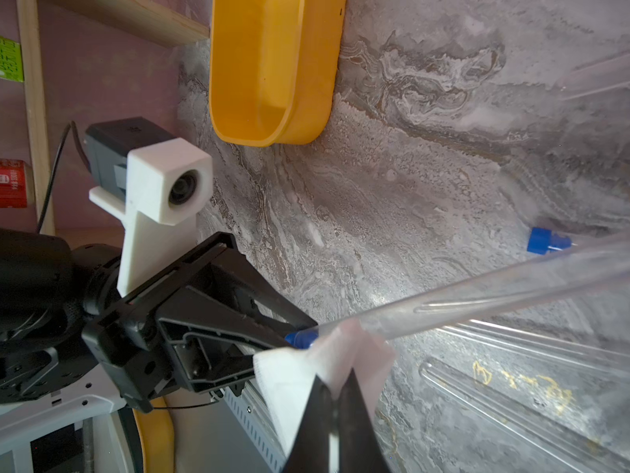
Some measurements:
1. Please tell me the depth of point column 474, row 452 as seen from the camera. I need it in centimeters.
20.7 centimeters
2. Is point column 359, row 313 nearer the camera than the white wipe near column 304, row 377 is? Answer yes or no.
No
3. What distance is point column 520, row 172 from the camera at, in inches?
6.7 inches
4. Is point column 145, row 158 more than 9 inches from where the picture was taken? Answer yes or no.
No
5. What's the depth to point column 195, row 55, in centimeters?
50.6 centimeters
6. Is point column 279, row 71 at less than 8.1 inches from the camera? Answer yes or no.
No
